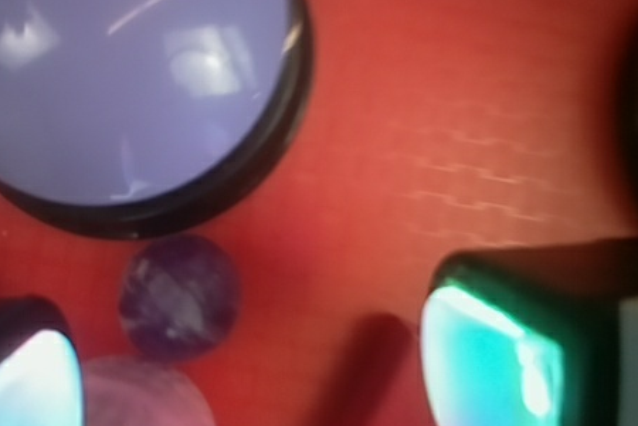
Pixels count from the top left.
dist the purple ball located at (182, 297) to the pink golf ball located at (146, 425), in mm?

23 mm

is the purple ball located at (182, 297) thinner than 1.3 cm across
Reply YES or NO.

NO

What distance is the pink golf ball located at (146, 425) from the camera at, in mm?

82 mm

